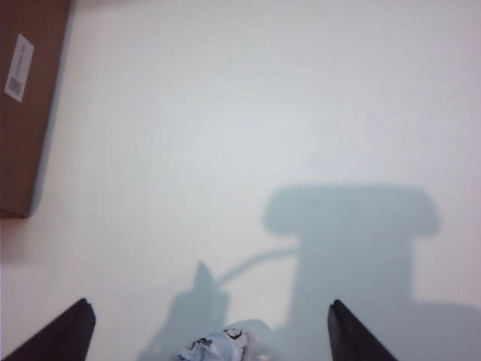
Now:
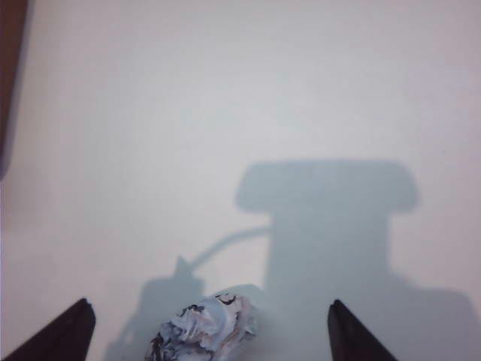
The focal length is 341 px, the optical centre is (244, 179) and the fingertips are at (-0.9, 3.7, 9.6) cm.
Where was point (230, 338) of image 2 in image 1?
out of view
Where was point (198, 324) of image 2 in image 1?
[206, 357]
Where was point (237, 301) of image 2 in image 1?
[243, 336]
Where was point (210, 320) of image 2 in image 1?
[217, 354]
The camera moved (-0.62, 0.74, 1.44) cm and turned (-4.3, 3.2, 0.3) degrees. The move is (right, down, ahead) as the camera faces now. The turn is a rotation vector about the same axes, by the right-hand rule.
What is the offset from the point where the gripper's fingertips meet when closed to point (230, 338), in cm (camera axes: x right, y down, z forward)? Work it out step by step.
In image 1: out of view, so can't triangulate
Estimated depth ≈ 14.6 cm
Right of the camera = (x − centre x) × depth / focal length = (230 − 244) × 14.6 / 341 = -0.6 cm
Down from the camera = (y − centre y) × depth / focal length = (338 − 179) × 14.6 / 341 = 6.8 cm
From the fingertips = (right, down, depth) − fingertips = (-0.6, 6.8, 14.6) − (-0.9, 3.7, 9.6) = (0.3, 3.1, 5.0) cm
Is that point where the fingertips would close? no
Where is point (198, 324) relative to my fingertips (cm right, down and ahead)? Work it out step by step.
In image 1: (206, 357)
Lens distortion: small
With the camera's turn undone = (206, 357) rotated by (4.3, -3.2, -0.3) degrees = (189, 327)
Parallax in x = 189 − 198 = -9 px, too small to triangulate
Estimated depth ≈ 14.5 cm
Right of the camera = (x − centre x) × depth / focal length = (198 − 244) × 14.5 / 341 = -2.0 cm
Down from the camera = (y − centre y) × depth / focal length = (324 − 179) × 14.5 / 341 = 6.2 cm
From the fingertips = (right, down, depth) − fingertips = (-2.0, 6.2, 14.5) − (-0.9, 3.7, 9.6) = (-1.1, 2.5, 4.9) cm
Is that point where the fingertips would close? no
